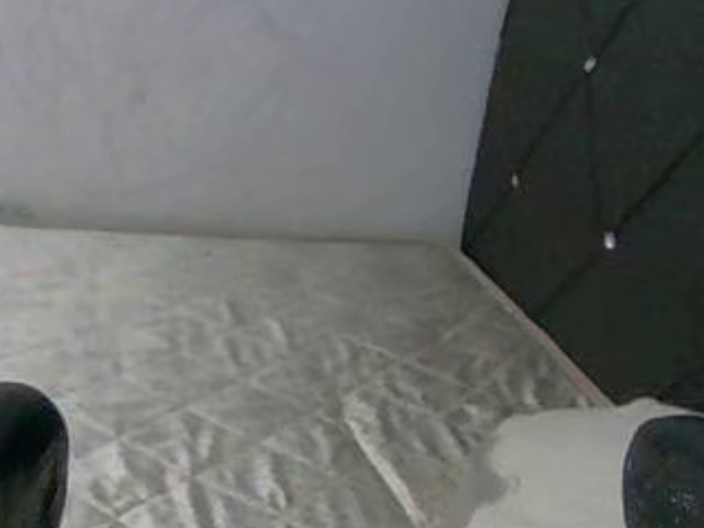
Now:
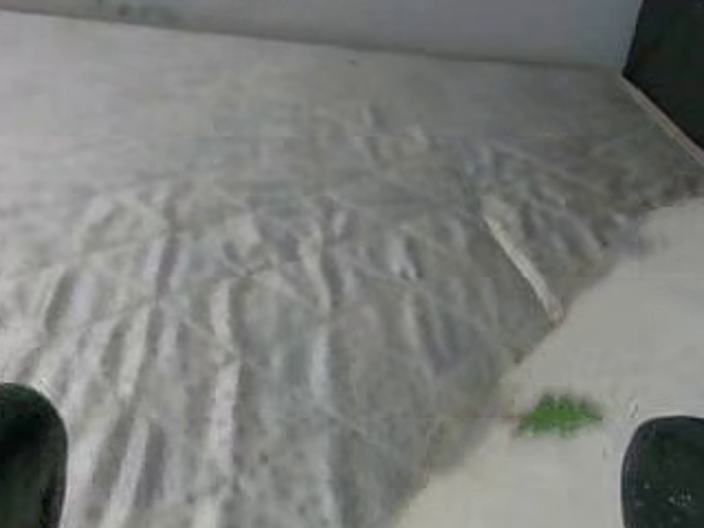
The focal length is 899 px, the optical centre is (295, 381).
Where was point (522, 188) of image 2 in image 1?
[379, 384]
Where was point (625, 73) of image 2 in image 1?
[462, 248]
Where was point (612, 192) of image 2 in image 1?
[463, 381]
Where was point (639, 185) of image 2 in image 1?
[486, 370]
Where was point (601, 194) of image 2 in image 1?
[453, 385]
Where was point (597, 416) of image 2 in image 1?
out of view
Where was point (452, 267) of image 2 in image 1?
[318, 485]
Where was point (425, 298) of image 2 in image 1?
out of view
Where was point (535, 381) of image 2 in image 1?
out of view
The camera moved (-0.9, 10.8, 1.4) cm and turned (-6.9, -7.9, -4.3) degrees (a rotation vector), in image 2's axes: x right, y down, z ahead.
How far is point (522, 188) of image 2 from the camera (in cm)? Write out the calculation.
In image 1: (379, 384)
Lens distortion: small
With the camera's turn undone = (379, 384) rotated by (6.9, 7.9, 4.3) degrees = (511, 285)
Shift in y = 285 - 188 = 97 px
Pixels from centre = 285 - 381 = -96 px
Depth = (focal length × move down - pixels from centre × move ahead) / shift = (899 × 10.8 - (-96) × 1.4) / 97 = (9709.2 - (-134.4)) / 97 = 9843.6 / 97 = 101.5 cm
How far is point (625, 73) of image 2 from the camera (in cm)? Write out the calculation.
In image 1: (462, 248)
Lens distortion: small
With the camera's turn undone = (462, 248) rotated by (6.9, 7.9, 4.3) degrees = (615, 146)
Shift in y = 146 - 73 = 73 px
Pixels from centre = 146 - 381 = -235 px
Depth = (focal length × move down - pixels from centre × move ahead) / shift = (899 × 10.8 - (-235) × 1.4) / 73 = (9709.2 - (-329)) / 73 = 10038.2 / 73 = 137.5 cm
